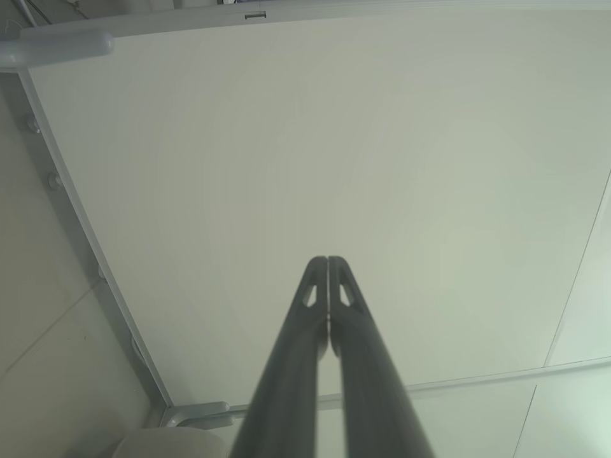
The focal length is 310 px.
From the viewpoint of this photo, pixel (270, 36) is 55.9 centimeters away.
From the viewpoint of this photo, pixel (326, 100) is 60.0 centimeters away.
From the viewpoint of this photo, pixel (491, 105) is 60.0 centimeters away.
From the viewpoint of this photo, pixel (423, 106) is 60.4 centimeters away.
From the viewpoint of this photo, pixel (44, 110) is 61.0 centimeters away.
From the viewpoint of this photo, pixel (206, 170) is 65.6 centimeters away.
